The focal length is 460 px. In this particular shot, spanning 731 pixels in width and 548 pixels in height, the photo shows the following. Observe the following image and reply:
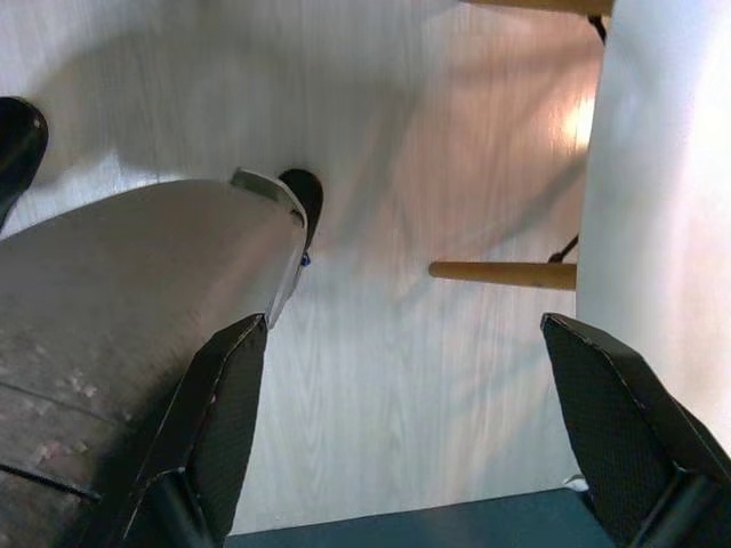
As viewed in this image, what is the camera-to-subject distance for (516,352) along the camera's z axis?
709 mm

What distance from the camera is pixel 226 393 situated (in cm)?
8.1

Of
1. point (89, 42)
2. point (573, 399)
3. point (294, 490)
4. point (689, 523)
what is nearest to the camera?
point (689, 523)

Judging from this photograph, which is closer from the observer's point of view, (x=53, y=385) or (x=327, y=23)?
(x=53, y=385)

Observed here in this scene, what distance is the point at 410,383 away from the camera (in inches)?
27.43

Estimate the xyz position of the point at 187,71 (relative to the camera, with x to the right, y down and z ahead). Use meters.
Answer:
(-0.207, -0.229, 0.536)

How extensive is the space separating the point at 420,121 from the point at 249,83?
21.3 centimetres

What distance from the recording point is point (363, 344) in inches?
26.33

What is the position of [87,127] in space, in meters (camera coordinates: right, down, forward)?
(-0.322, -0.164, 0.534)

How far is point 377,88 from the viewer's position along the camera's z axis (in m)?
0.568

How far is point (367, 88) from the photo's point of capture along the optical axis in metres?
0.566

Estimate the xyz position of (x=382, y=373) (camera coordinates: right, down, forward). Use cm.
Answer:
(2.4, 15.6, 68.6)

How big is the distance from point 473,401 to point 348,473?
0.223m

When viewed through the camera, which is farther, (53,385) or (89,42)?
(89,42)

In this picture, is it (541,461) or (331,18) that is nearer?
(331,18)

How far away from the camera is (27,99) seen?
0.520m

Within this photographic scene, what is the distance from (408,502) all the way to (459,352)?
0.874 feet

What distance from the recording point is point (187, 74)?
1.763 ft

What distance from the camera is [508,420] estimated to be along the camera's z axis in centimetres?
73.7

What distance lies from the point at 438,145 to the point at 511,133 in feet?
0.330

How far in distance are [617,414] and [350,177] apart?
53.4 centimetres

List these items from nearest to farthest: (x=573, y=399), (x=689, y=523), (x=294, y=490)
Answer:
(x=689, y=523) < (x=573, y=399) < (x=294, y=490)

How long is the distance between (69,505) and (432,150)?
57.3 cm
